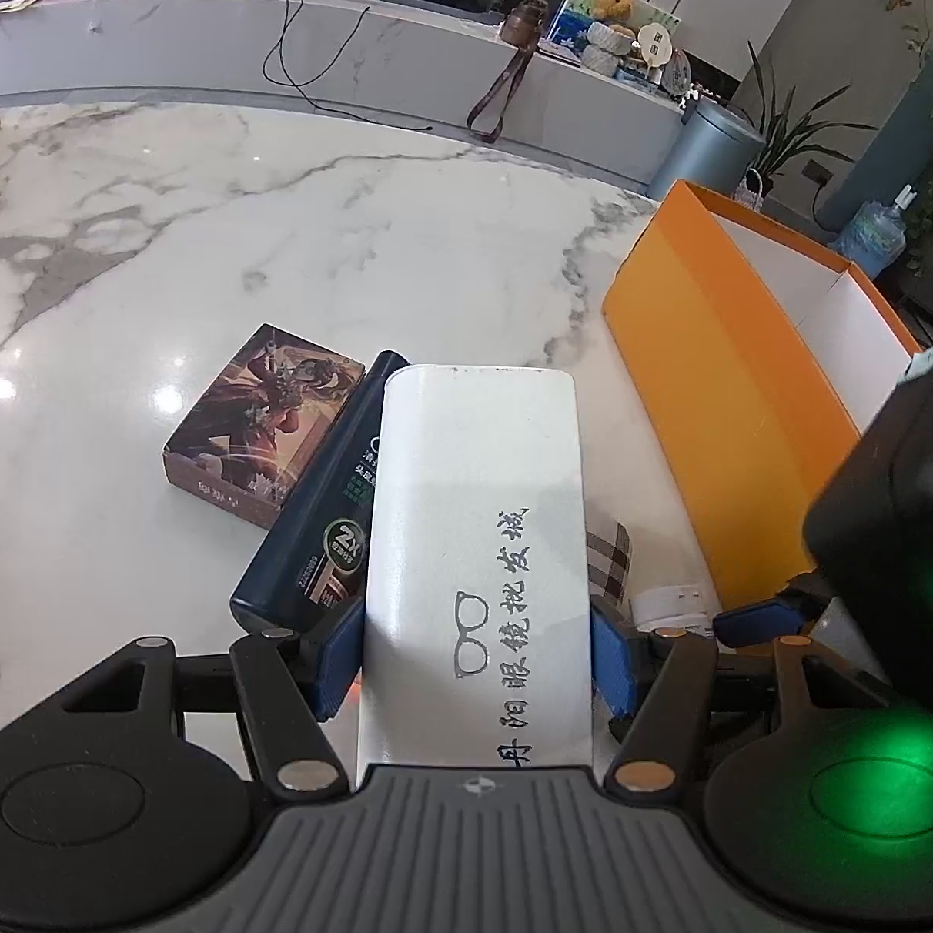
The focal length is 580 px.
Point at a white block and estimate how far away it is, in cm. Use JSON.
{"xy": [477, 540], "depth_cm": 13.9}
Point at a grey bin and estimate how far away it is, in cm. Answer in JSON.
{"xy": [717, 147], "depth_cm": 140.6}
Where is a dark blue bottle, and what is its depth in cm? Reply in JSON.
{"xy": [311, 563], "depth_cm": 18.9}
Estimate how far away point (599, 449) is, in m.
0.31
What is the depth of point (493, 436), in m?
0.15
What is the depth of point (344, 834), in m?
0.05
